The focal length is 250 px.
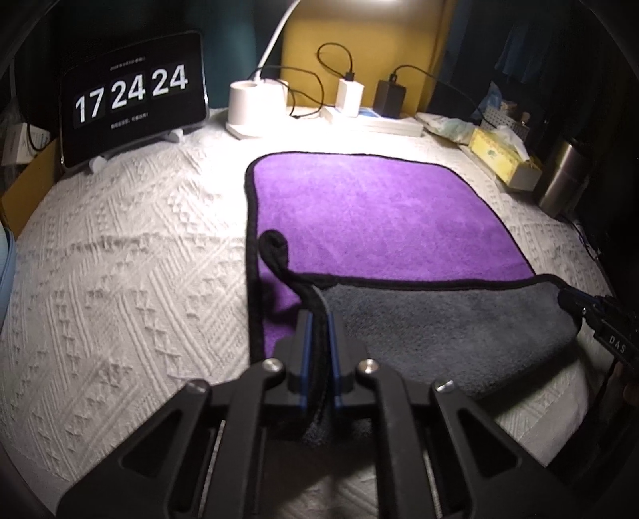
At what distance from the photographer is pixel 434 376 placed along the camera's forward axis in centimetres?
12.1

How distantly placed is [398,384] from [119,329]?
0.167 m

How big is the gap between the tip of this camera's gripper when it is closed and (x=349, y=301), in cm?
2.8

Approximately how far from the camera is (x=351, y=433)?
3.53 inches

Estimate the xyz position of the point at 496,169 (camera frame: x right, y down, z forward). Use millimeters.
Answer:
(303, -150, 316)

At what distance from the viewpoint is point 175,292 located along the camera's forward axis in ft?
0.478

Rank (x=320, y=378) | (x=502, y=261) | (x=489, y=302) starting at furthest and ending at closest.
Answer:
(x=502, y=261) → (x=489, y=302) → (x=320, y=378)

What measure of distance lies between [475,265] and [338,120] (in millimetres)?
303

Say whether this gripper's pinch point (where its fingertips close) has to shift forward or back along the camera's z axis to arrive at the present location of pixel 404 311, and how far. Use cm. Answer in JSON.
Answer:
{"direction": "forward", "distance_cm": 2.0}

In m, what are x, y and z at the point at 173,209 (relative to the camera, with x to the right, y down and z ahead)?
(-0.134, -0.044, 0.195)

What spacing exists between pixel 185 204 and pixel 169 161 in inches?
3.97

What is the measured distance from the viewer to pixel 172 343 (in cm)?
12.3

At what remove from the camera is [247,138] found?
0.980ft

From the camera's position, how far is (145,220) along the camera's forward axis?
0.595 ft

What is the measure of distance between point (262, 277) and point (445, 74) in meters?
0.569

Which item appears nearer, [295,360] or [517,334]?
[295,360]

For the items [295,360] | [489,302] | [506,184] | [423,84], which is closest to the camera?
[295,360]

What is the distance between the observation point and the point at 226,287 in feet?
0.510

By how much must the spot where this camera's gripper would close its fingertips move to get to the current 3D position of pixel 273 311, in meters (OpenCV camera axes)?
(-0.027, -0.002, 0.015)

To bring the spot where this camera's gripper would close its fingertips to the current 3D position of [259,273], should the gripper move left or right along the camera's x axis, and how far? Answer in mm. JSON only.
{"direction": "left", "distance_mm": 39}

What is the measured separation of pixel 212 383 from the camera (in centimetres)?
11.5

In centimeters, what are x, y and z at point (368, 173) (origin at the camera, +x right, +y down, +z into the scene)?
(5.8, -9.8, 27.0)

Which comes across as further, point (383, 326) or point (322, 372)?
point (383, 326)

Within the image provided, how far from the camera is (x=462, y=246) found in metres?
0.209

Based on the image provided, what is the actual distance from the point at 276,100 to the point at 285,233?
0.822 ft

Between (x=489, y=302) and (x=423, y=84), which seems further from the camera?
(x=423, y=84)

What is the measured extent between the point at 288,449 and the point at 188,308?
0.105m
